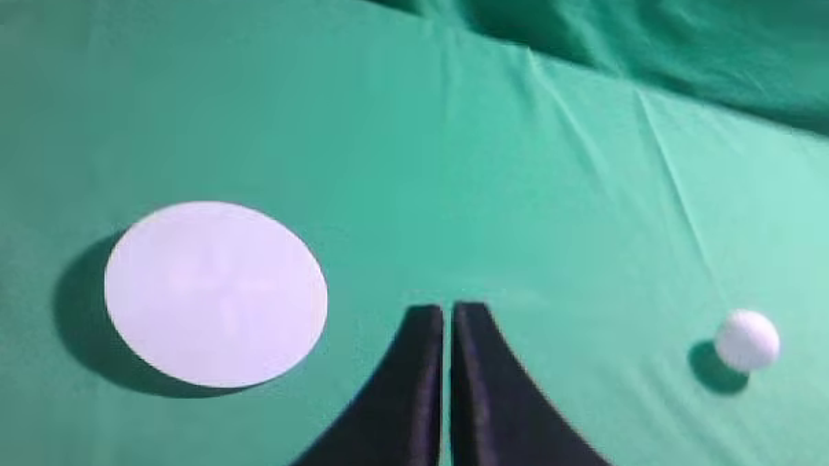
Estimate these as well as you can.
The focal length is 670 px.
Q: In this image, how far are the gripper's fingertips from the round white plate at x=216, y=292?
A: about 27.8 centimetres
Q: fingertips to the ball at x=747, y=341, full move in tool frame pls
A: right 19.1 centimetres, down 18.1 centimetres and forward 26.8 centimetres
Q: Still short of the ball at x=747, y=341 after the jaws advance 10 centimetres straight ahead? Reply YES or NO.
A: YES
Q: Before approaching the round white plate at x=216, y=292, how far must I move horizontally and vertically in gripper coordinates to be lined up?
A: left 12.5 centimetres and down 11.7 centimetres
